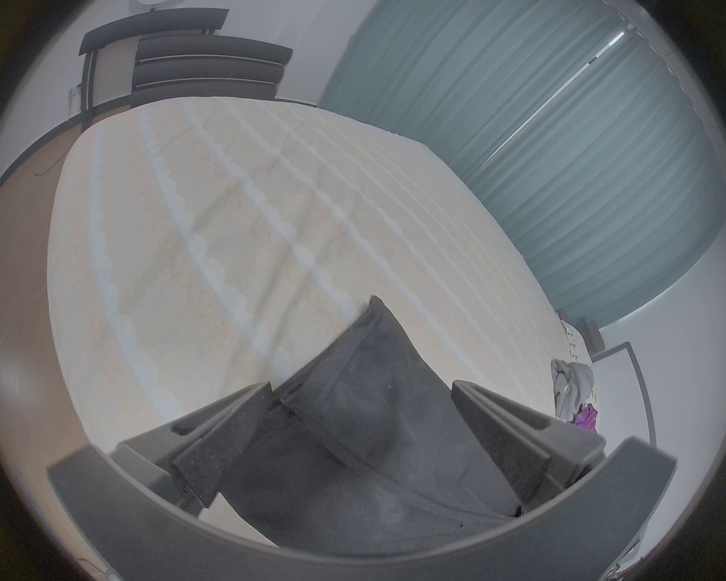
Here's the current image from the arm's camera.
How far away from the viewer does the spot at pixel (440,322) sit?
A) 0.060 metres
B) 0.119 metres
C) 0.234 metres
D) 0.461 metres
C
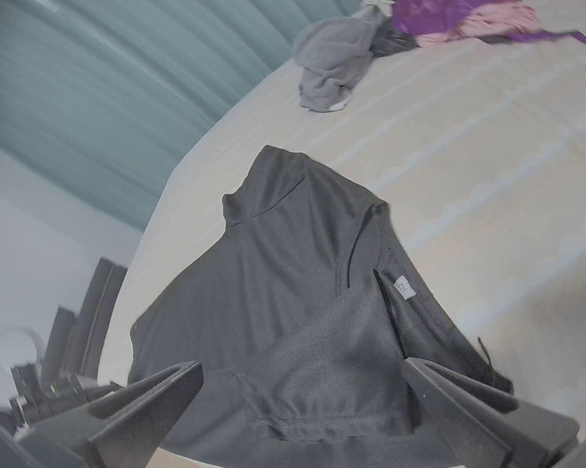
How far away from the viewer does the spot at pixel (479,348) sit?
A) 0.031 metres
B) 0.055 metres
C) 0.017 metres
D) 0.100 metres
D
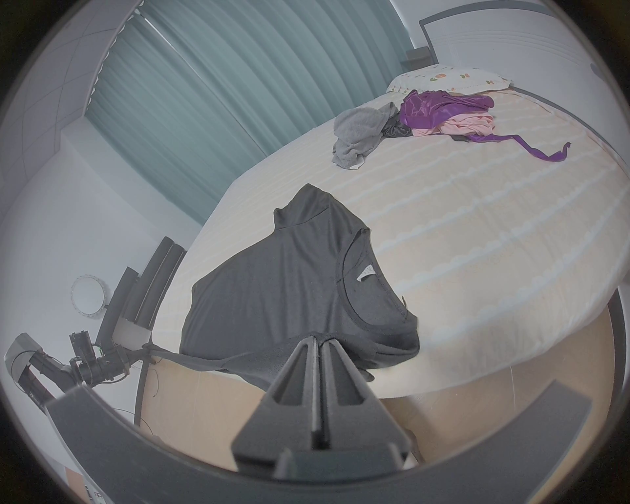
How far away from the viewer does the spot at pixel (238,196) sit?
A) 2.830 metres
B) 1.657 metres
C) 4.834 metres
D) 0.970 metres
D
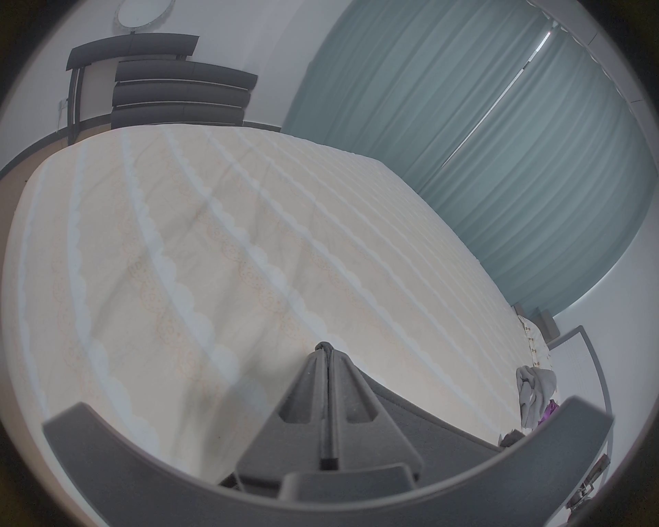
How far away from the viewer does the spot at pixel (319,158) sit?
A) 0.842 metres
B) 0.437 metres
B
